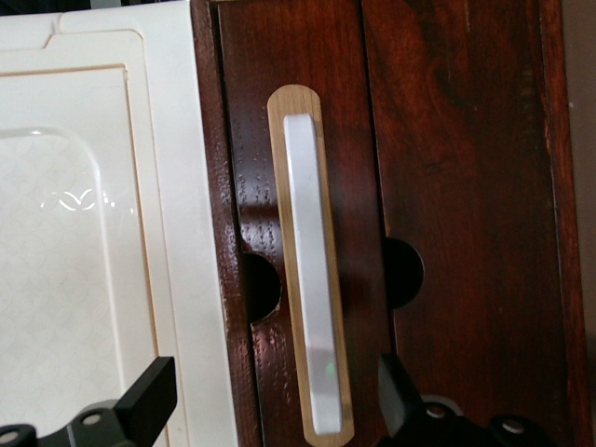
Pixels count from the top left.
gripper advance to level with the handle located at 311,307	1.3 cm
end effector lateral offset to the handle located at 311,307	right by 1.7 cm
